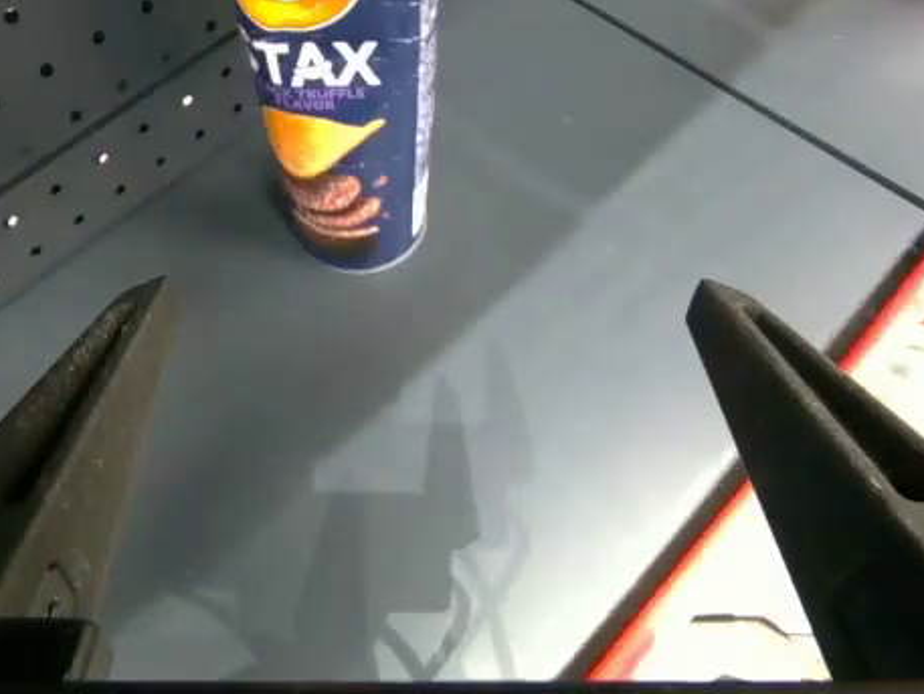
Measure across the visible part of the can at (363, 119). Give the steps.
Real size: about 5.5 cm
Opposite edges: (263, 119), (431, 119)
Size in pixels = 431 - 263 = 168 px
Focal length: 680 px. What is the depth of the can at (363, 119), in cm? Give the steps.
Distance from the camera = focal length * real size / size in pixels = 680 * 5.5 / 168 = 22.3 cm
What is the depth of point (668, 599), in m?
0.240
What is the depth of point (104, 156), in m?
0.286
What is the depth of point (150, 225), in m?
0.316
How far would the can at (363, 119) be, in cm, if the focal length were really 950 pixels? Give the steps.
Distance from the camera = focal length * real size / size in pixels = 950 * 5.5 / 168 = 31.1 cm
